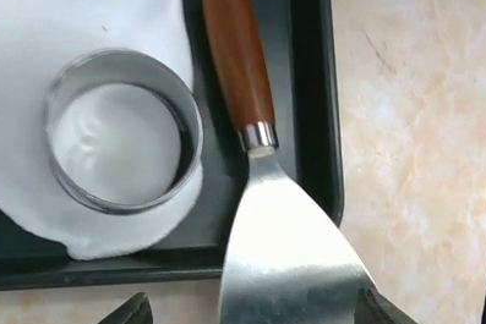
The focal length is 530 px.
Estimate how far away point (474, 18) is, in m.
0.32
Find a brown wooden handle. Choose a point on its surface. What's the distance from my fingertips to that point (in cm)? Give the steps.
Where the fingertips would meet: at (257, 303), depth ≈ 14.9 cm
Brown wooden handle: at (235, 48), depth ≈ 26.0 cm
Forward = object depth - fingertip depth = 26.0 - 14.9 = 11.1 cm
Right of the fingertips ≈ -1.1 cm
Down from the fingertips ≈ -11.1 cm
Total distance = √(forward² + right² + down²) = √(11.1² + (-1.1)² + (-11.1)²) = 15.7 cm
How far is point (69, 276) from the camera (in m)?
0.24
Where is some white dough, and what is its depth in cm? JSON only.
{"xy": [29, 3], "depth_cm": 25.3}
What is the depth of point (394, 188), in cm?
30.2
